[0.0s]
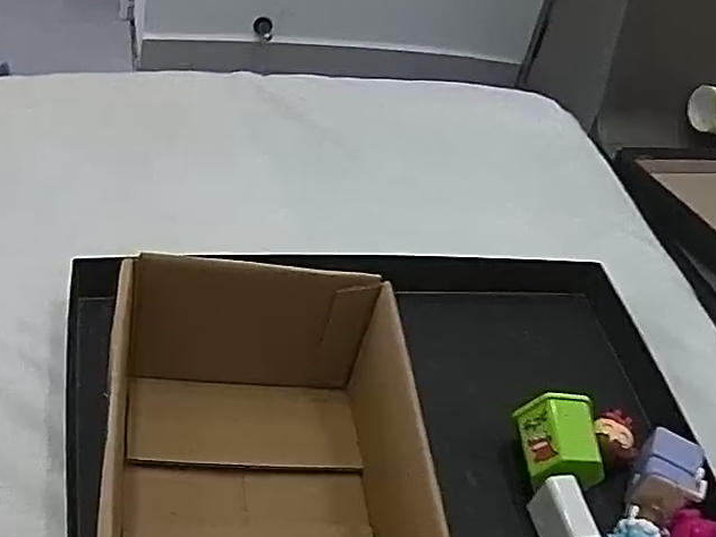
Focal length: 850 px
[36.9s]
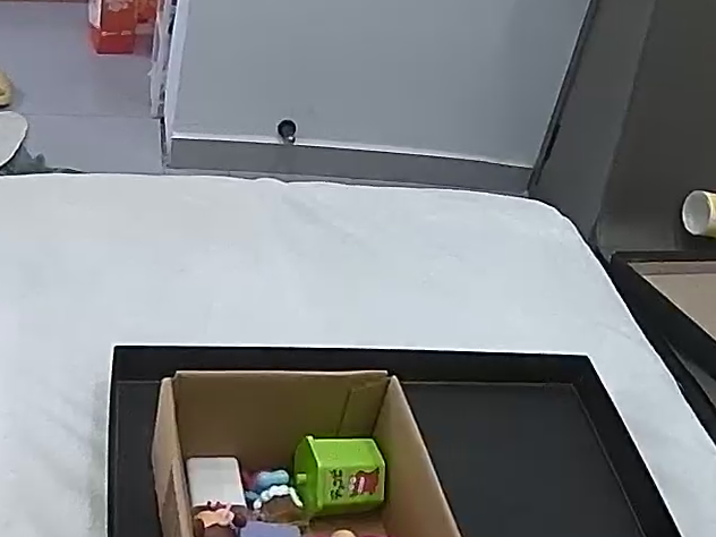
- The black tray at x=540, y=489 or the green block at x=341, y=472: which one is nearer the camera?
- the green block
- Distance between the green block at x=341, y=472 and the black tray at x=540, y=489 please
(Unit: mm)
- about 187 millimeters
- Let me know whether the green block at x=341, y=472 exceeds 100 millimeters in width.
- no
